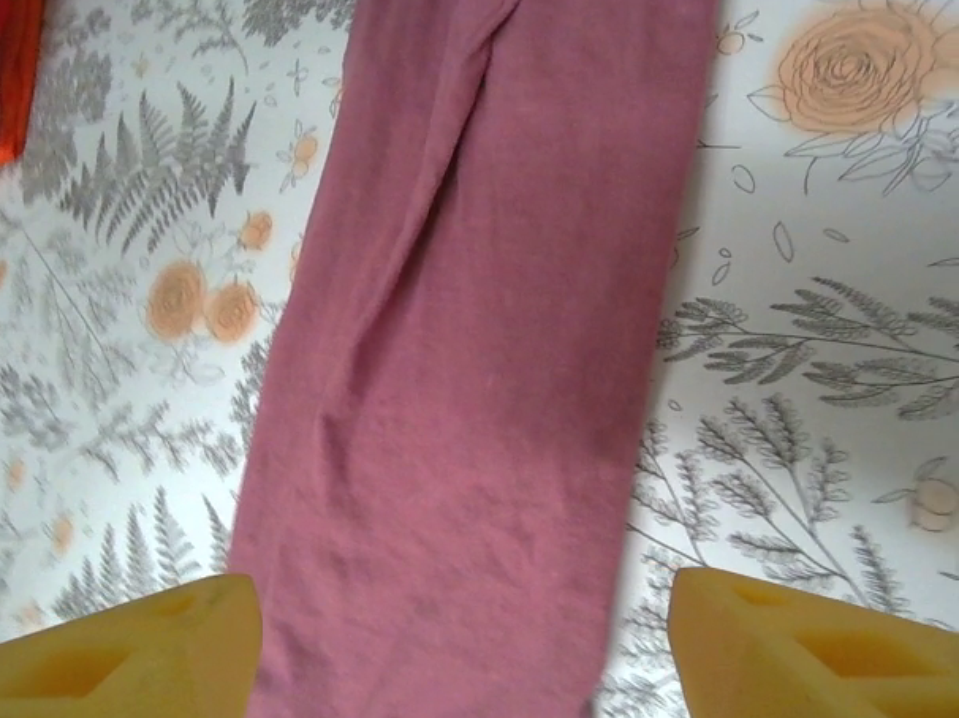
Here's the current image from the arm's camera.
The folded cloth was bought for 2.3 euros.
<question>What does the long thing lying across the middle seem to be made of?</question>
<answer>It seems to be made of soft woven fabric.</answer>
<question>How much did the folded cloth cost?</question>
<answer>2.3 euros</answer>
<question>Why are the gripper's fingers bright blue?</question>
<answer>They're yellow, not blue.</answer>
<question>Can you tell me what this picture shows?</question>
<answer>A length of dusky pink cloth lies on a white surface printed with grey ferns and orange flowers, with two yellow gripper fingers at the bottom and a bit of something red-orange in the top left corner.</answer>
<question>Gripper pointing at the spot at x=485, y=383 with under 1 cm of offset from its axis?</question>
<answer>No</answer>
